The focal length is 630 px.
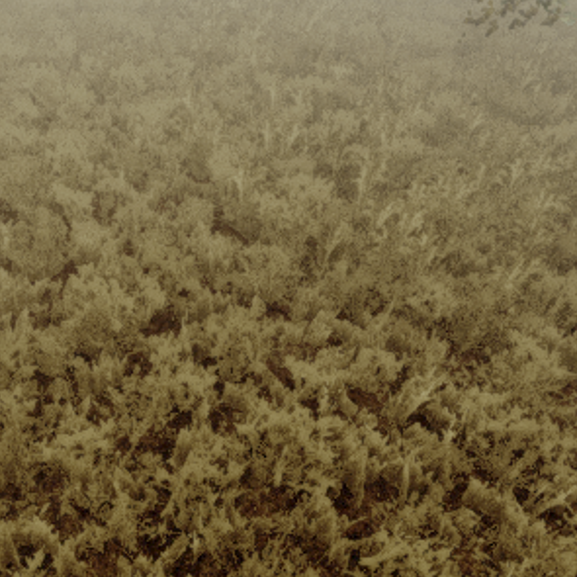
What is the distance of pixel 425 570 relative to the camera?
390 cm

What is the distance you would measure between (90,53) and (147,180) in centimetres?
374

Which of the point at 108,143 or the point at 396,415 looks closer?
the point at 396,415

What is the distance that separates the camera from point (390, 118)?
8.44m

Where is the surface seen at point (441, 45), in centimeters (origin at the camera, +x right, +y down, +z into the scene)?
(280, -463, 1238)

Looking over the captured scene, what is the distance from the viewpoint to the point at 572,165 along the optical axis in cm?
863

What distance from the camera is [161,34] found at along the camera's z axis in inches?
459

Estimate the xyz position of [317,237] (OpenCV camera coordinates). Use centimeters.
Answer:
(25, -51, 631)

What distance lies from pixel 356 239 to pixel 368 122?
2920 millimetres

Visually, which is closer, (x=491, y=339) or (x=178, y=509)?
(x=178, y=509)

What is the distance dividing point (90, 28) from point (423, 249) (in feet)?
22.4

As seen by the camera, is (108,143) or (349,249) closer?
(349,249)

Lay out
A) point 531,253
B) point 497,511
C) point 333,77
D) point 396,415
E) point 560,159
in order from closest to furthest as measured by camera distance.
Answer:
point 497,511, point 396,415, point 531,253, point 560,159, point 333,77

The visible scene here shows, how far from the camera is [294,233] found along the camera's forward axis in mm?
6446

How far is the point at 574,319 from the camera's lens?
6.63 meters

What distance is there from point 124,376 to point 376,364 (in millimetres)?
2122

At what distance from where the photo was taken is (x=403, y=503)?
471cm

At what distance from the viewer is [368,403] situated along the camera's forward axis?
5.52 meters

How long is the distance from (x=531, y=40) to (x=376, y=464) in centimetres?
1120

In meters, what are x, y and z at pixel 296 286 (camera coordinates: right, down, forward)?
(0.04, -0.03, 6.05)

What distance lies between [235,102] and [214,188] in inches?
89.1

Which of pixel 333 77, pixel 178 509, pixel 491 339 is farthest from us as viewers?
pixel 333 77

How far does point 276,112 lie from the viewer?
9.35m
